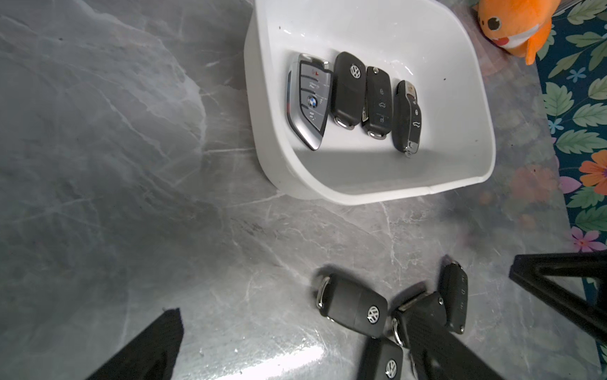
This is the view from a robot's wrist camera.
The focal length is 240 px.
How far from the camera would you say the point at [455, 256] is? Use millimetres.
Approximately 291 millimetres
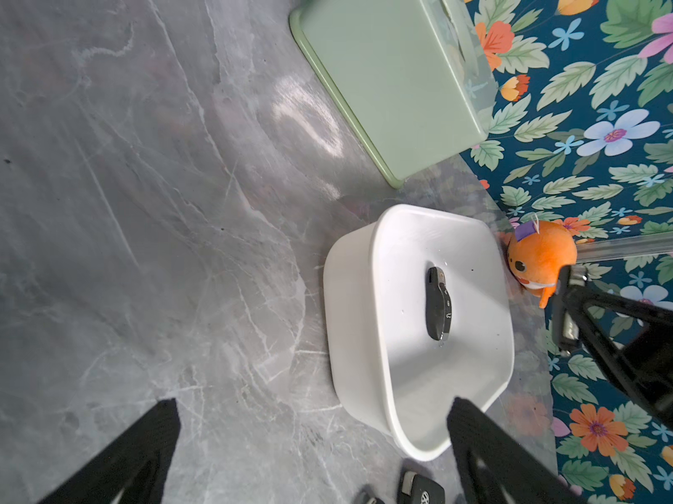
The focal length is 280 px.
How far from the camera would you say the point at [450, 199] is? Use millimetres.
Approximately 438 millimetres
